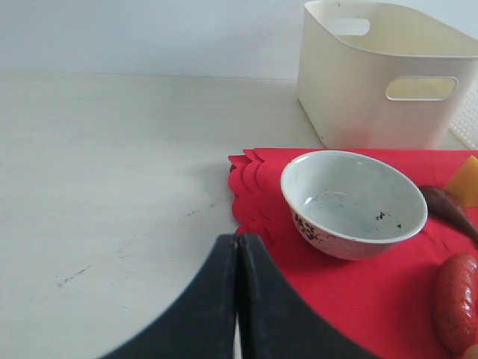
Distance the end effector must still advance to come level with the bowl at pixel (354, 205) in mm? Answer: Approximately 231 millimetres
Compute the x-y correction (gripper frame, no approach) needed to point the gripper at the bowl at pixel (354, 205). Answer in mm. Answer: Right 116 millimetres and down 98 millimetres
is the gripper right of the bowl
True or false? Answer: False
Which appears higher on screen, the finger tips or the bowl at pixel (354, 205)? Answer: The bowl at pixel (354, 205)
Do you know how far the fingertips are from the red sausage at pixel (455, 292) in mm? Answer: Approximately 232 millimetres
